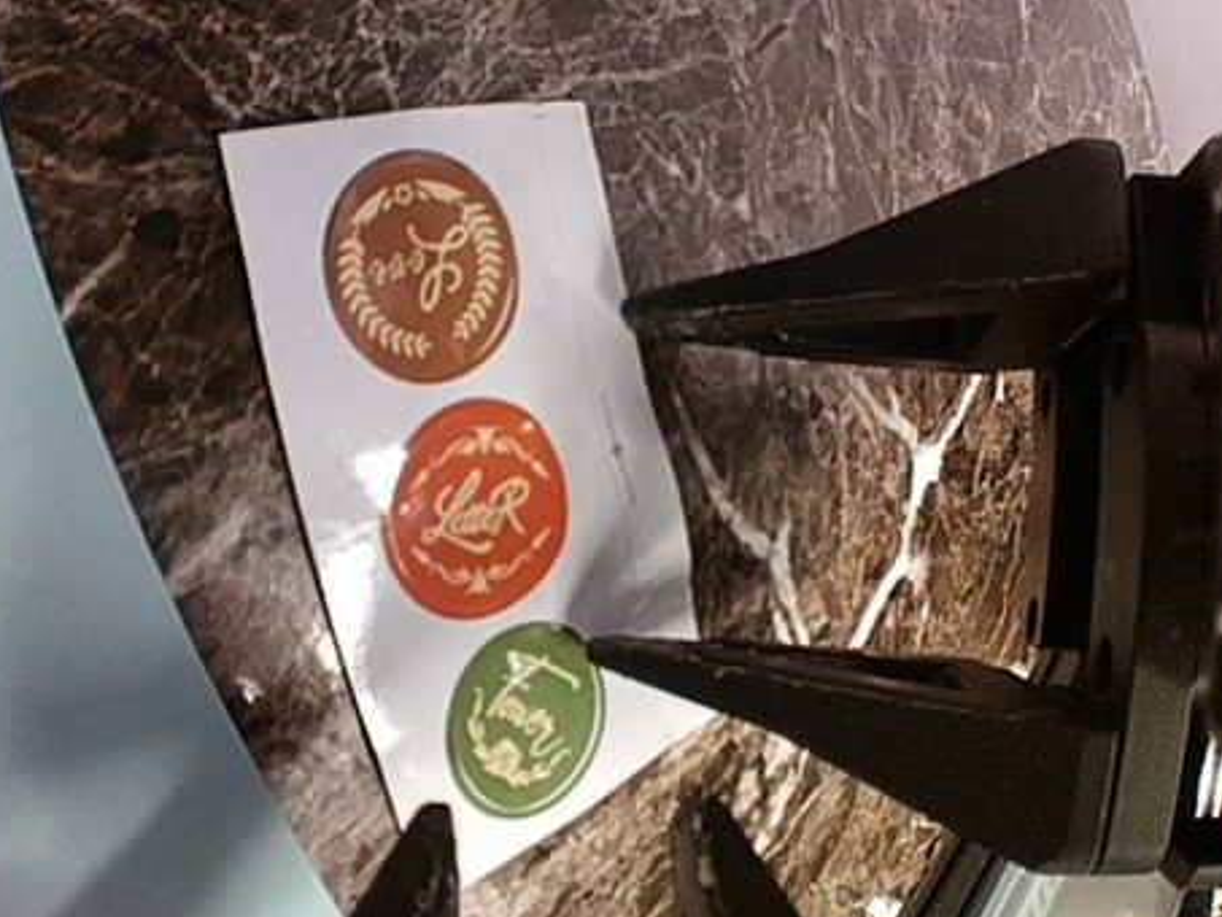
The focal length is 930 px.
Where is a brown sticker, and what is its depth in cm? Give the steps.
Position in the image: (419, 235)
Edge pixels: (422, 152), (422, 381)
Span in the image = 381 - 152 = 229 px
Actual span ≈ 3.3 cm
Distance from the camera = focal length · actual span / span in the image = 930 · 3.3 / 229 = 13.4 cm
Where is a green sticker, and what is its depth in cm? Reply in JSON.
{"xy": [527, 699], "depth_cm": 13.7}
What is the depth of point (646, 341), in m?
0.158
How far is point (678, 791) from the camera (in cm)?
15.8
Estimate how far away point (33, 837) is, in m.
0.085
